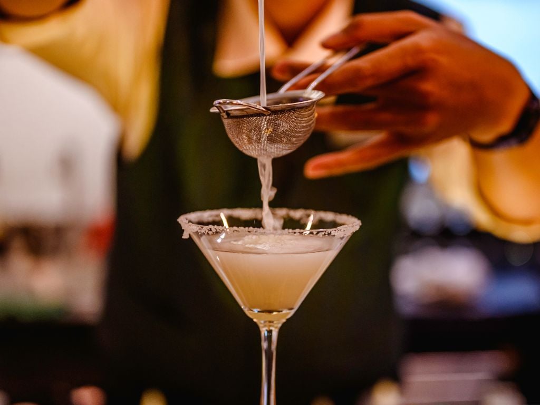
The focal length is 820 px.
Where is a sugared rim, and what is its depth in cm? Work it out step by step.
Pixel: (256, 212)
Edges: (178, 221), (361, 222)
Span in pixels = √((361 − 178)² + (222 − 221)²) = 183 px
Physical span ≈ 11.2 cm
Distance from the camera = focal length × physical span ÷ span in pixels = 820 × 11.2 ÷ 183 = 50.2 cm
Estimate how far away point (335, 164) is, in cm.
56.5
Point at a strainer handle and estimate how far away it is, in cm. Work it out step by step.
Pixel: (317, 66)
Edges: (277, 92), (360, 48)
Span in pixels = √((360 − 277)² + (92 − 48)²) = 94 px
Physical span ≈ 5.7 cm
Distance from the camera = focal length × physical span ÷ span in pixels = 820 × 5.7 ÷ 94 = 49.7 cm
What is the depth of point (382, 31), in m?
0.500
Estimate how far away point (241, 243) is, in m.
0.469
